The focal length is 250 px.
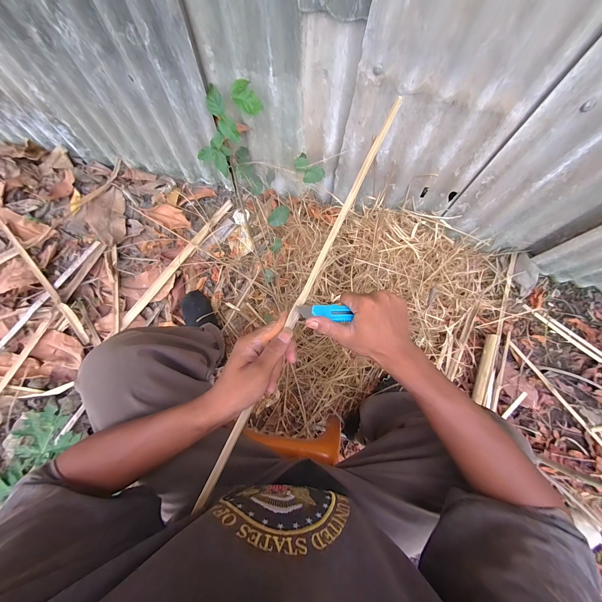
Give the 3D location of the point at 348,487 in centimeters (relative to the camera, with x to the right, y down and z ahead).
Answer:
(8.2, 31.9, 43.4)

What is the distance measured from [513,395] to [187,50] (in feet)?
3.999

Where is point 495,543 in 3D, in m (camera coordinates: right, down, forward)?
(0.188, 0.234, 0.246)

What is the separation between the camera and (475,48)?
44.2 centimetres

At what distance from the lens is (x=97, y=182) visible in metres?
0.947

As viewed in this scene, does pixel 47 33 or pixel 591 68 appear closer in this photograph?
pixel 591 68

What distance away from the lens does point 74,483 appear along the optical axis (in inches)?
11.26

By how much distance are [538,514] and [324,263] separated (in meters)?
0.644

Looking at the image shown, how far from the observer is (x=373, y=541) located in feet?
0.890

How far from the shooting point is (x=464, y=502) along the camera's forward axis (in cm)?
29.6

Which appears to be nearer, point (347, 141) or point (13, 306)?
point (347, 141)

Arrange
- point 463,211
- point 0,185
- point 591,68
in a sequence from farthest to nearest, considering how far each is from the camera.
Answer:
point 0,185, point 463,211, point 591,68

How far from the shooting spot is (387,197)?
785 mm

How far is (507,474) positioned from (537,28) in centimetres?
65.1

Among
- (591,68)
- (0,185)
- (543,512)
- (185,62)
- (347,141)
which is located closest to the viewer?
(543,512)

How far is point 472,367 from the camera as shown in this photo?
2.536 ft

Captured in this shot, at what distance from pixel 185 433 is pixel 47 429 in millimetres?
500

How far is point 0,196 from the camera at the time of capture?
927mm

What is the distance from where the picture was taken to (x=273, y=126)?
68.6 cm

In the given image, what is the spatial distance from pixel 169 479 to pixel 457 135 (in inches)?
34.01

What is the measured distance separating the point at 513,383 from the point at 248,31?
1.144m

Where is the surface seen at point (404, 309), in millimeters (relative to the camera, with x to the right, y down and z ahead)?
(137, 11, 336)

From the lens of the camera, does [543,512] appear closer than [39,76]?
Yes
